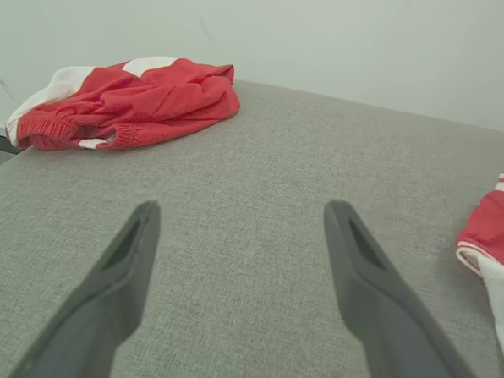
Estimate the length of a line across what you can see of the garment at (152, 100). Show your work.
Actual span ≈ 20.5 cm
Endpoints: (8, 118), (233, 91)
Span in the image = √((233 − 8)² + (118 − 91)²) = 227 px
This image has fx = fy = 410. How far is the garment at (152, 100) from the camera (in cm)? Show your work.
Distance from the camera = focal length × actual span / span in the image = 410 × 20.5 / 227 = 37.0 cm
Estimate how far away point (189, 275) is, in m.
0.241
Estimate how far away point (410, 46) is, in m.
0.595
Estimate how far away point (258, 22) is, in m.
0.639
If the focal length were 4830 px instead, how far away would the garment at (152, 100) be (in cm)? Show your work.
Distance from the camera = focal length × actual span / span in the image = 4830 × 20.5 / 227 = 436.2 cm
